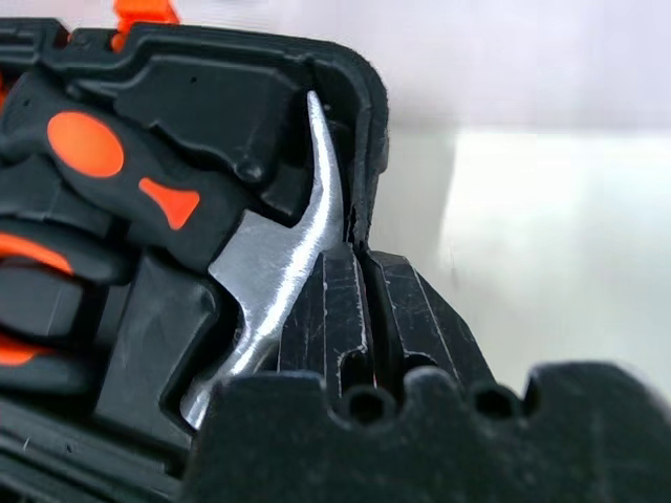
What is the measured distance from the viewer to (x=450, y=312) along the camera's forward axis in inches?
3.03

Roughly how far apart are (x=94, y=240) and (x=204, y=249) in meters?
0.046

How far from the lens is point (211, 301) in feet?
0.396

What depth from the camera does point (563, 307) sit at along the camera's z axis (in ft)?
0.411

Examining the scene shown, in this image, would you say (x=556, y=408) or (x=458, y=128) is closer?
(x=556, y=408)

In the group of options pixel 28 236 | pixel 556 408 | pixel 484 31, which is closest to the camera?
pixel 556 408

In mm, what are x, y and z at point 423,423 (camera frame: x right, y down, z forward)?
(12, 23, 54)

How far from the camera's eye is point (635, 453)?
0.049 metres

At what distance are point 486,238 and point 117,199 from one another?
122 millimetres

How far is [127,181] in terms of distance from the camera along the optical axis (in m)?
0.133

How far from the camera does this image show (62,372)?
12.9 centimetres

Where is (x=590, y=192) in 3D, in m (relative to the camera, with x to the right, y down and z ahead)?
(0.087, -0.019, 0.139)

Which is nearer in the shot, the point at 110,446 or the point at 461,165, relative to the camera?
the point at 110,446

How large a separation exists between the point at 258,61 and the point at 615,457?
140 millimetres

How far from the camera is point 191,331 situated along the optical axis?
122 millimetres

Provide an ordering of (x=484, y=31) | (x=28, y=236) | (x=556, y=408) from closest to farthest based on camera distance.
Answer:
1. (x=556, y=408)
2. (x=28, y=236)
3. (x=484, y=31)

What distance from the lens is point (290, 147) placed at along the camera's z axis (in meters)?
0.142

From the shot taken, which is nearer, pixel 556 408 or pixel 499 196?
pixel 556 408

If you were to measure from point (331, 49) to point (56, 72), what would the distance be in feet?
0.346

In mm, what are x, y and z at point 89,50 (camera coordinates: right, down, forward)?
(-89, -73, 152)

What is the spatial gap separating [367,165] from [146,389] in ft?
0.302

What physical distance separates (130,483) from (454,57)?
0.192 metres

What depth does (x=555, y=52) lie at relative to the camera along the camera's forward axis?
16.8 centimetres
